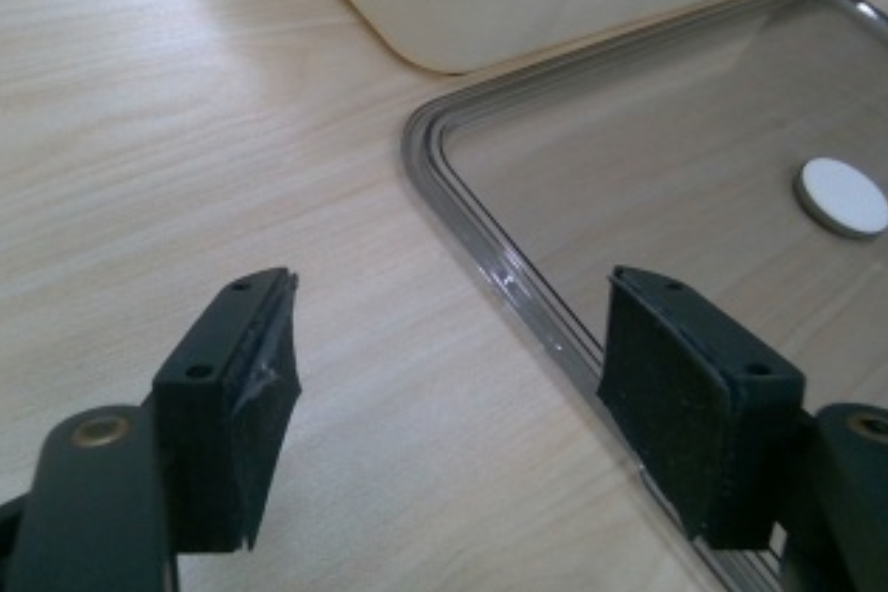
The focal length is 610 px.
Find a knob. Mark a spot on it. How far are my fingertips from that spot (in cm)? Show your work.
Where the fingertips would meet: at (444, 314), depth ≈ 11.4 cm
Knob: at (844, 198), depth ≈ 23.1 cm
Forward = object depth − fingertip depth = 23.1 − 11.4 = 11.7 cm
Right of the fingertips ≈ 16.3 cm
Down from the fingertips ≈ -3.6 cm
Total distance = √(forward² + right² + down²) = √(11.7² + 16.3² + (-3.6)²) = 20.4 cm
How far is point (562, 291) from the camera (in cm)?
18.7
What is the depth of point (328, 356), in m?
0.160
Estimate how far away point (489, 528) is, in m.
0.145
